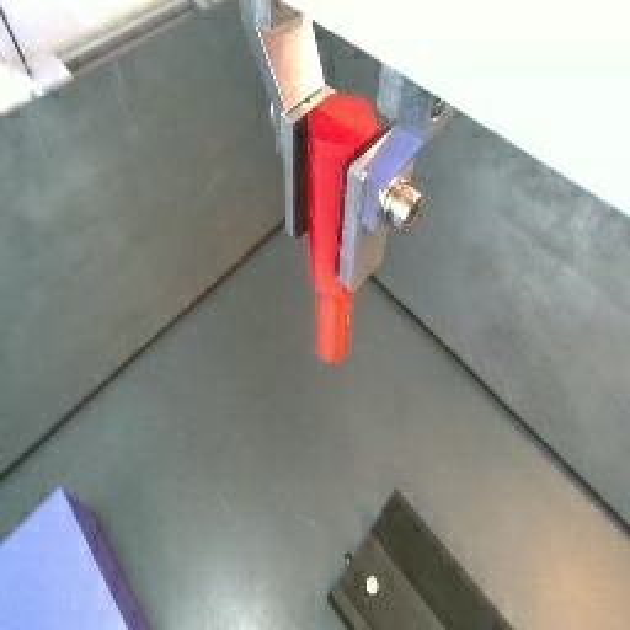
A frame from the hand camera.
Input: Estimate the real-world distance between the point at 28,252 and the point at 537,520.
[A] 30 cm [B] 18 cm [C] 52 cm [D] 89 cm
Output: C
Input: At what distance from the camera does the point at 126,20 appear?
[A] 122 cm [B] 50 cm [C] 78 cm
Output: C
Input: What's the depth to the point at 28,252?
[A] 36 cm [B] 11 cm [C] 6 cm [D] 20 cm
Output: A
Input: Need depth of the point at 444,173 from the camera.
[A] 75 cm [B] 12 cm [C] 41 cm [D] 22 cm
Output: C
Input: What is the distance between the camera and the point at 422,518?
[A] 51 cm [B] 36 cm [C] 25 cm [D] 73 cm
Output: B
